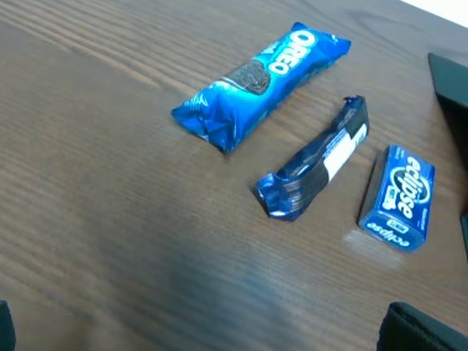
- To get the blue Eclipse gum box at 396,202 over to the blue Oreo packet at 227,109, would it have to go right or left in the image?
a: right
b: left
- b
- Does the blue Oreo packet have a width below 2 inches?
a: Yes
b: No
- a
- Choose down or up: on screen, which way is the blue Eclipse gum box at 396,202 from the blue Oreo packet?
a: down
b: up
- a
